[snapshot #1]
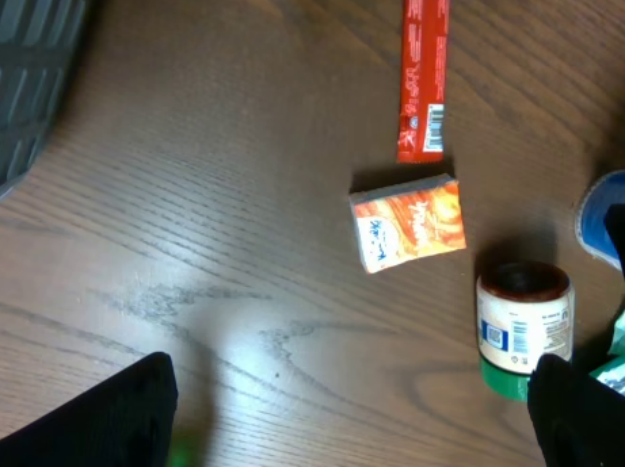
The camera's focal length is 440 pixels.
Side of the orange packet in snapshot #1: right.
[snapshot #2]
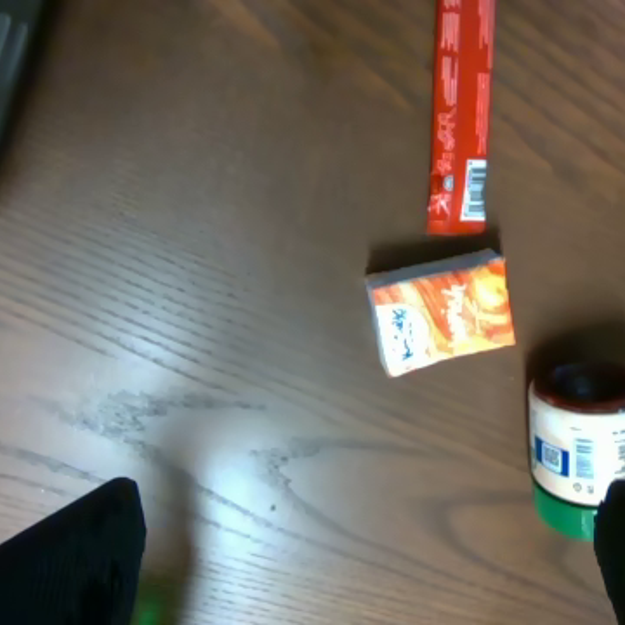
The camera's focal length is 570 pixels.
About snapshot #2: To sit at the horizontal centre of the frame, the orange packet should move left.
